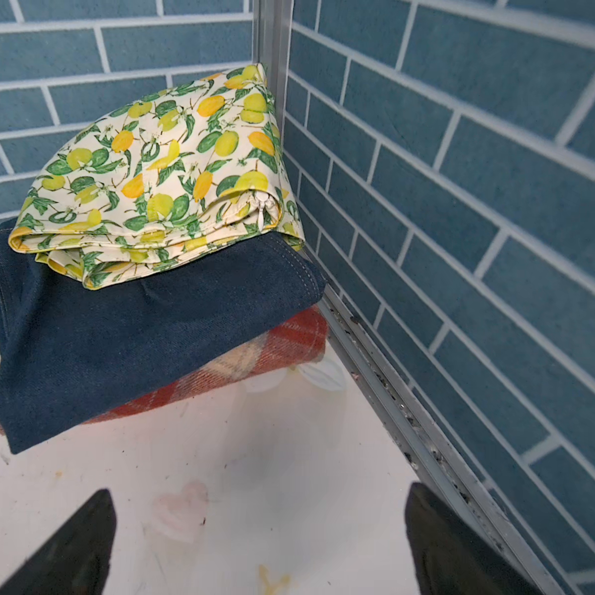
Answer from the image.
(1) Give the pixel coordinates of a rust-red plaid skirt.
Solution: (235, 371)
(2) I need the width of the lemon-print skirt at (163, 175).
Solution: 8.1 in
(3) Find a dark blue denim skirt and give the pixel.
Solution: (132, 330)
